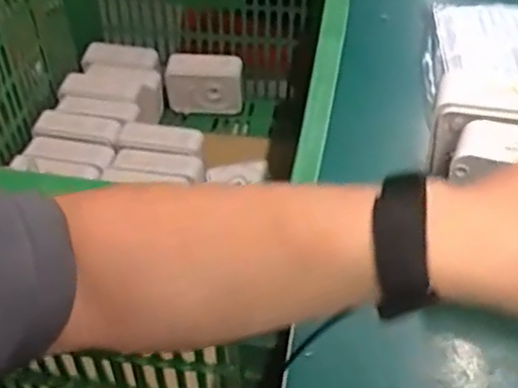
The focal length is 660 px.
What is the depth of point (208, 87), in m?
1.097
